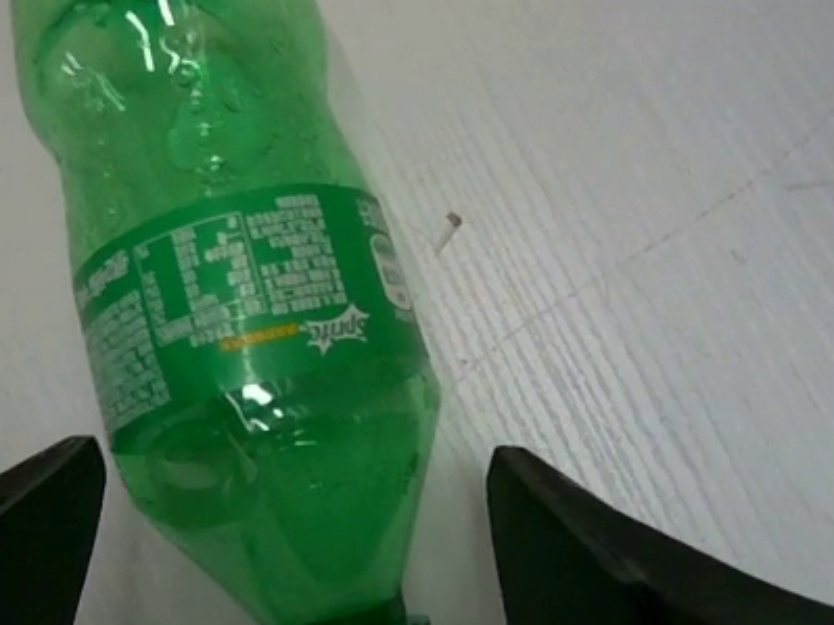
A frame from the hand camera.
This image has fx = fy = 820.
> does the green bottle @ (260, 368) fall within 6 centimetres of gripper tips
yep
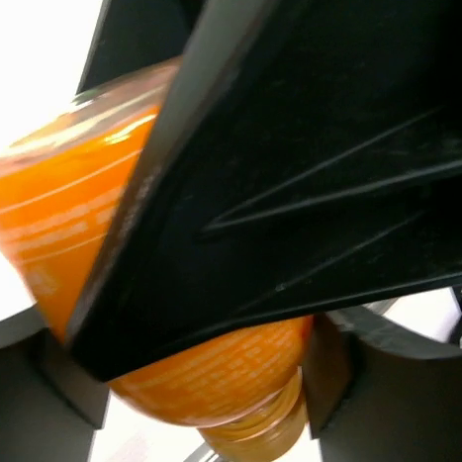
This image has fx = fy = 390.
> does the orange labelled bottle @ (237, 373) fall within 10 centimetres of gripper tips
yep
